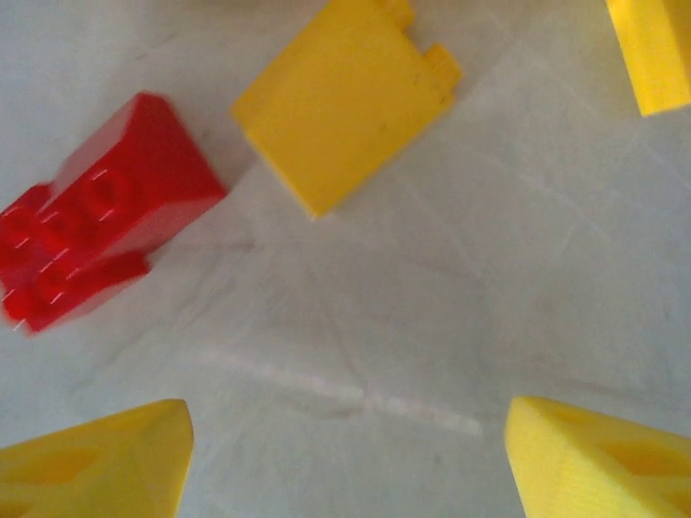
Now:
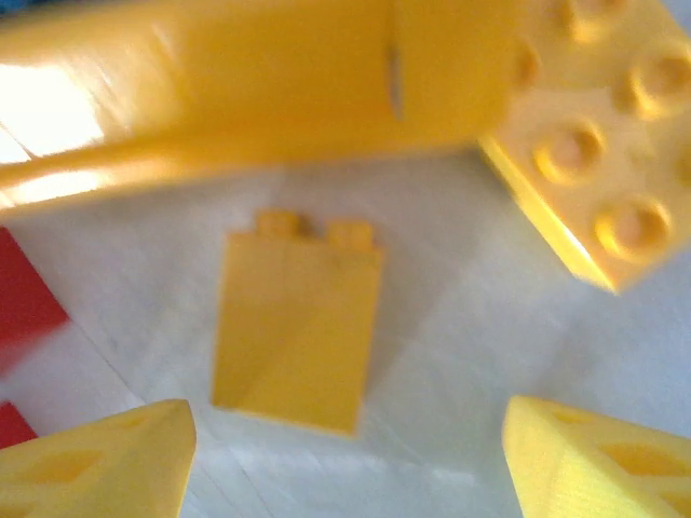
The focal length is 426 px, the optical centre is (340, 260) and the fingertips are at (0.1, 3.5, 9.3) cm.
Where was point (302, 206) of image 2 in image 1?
[420, 10]
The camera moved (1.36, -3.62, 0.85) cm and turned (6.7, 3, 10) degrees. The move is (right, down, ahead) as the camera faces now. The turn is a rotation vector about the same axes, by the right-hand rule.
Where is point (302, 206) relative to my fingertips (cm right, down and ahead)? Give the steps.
Same point in image 1: (420, 10)
Lens distortion: small
With the camera's turn undone = (420, 10) rotated by (-6.7, -3, -10) degrees = (356, 67)
Shift in y = 67 − 206 = -139 px
Pixels from centre = 67 − 260 = -193 px
Depth = (focal length × move down − pixels from centre × move ahead) / shift = (426 × (-3.62) − (-193) × 0.85) / (-139) = (-1542.12 − (-164.05)) / (-139) = -1378.07 / (-139) = 9.9 cm
Right of the camera = (x − centre x) × depth / focal length = (302 − 340) × 9.9 / 426 = -0.9 cm
Down from the camera = (y − centre y) × depth / focal length = (206 − 260) × 9.9 / 426 = -1.3 cm
From the fingertips = (right, down, depth) − fingertips = (-0.9, -1.3, 9.9) − (0.1, 3.5, 9.3) = (-1.0, -4.8, 0.6) cm
Between the fingers? no
